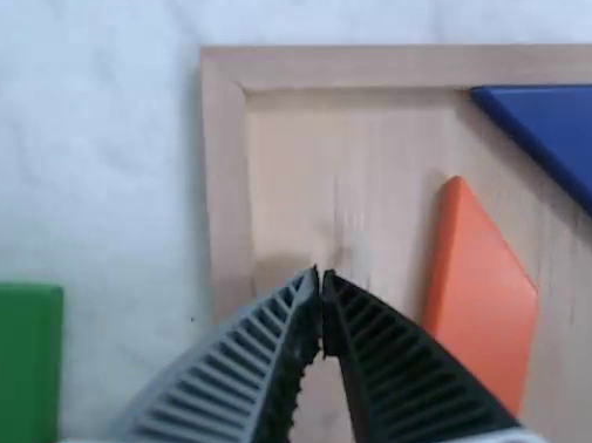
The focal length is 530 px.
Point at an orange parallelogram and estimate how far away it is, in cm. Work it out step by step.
Location: (482, 305)
Edge pixels: (430, 287), (536, 302)
Apparent span = sqrt((536 - 430)**2 + (302 - 287)**2) = 107 px
Actual span ~ 2.6 cm
Depth = focal length * actual span / apparent span = 530 * 2.6 / 107 = 12.9 cm
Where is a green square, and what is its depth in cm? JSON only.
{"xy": [18, 315], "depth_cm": 11.3}
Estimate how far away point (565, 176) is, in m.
0.13
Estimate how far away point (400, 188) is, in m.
0.13
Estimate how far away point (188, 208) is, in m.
0.12
